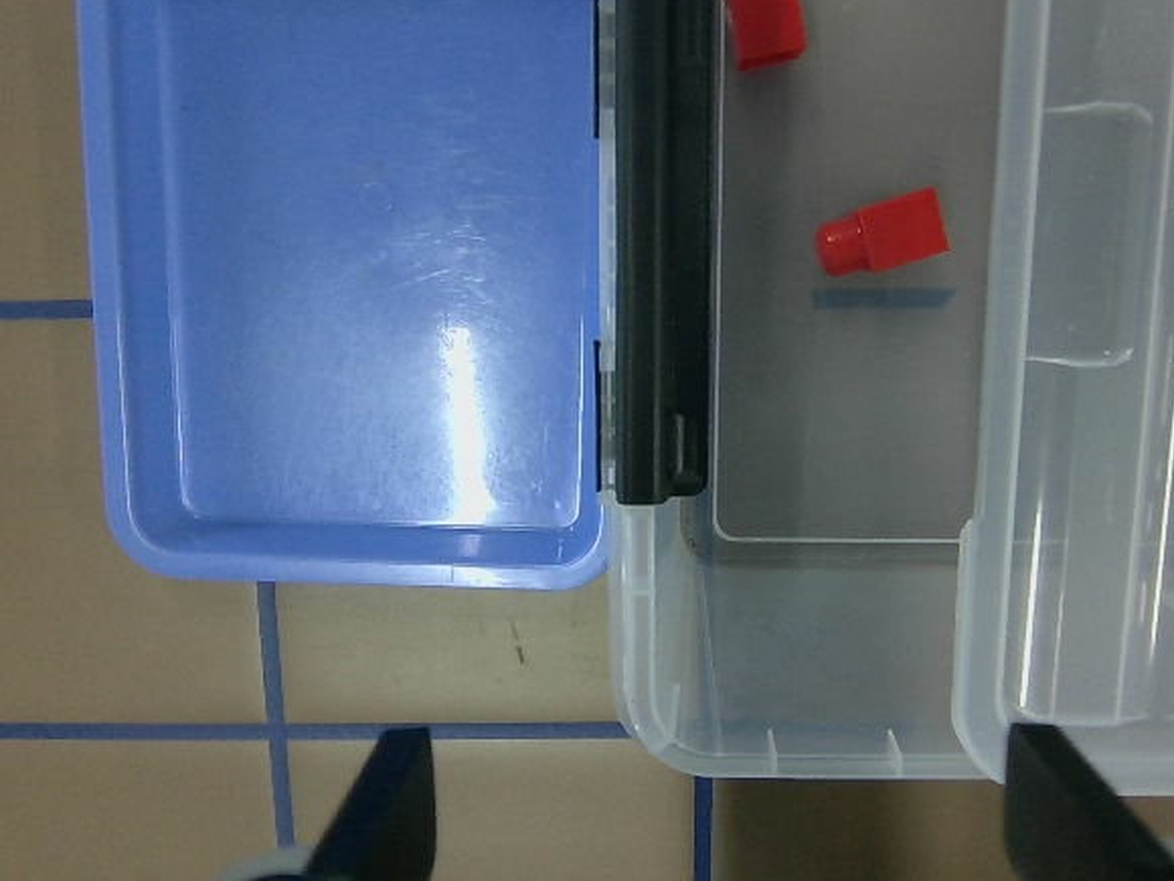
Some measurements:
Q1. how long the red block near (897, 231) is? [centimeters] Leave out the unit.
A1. 5.8

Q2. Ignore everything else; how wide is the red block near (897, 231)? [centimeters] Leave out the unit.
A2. 3.1

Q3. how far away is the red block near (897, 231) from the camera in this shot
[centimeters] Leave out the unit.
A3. 43.8

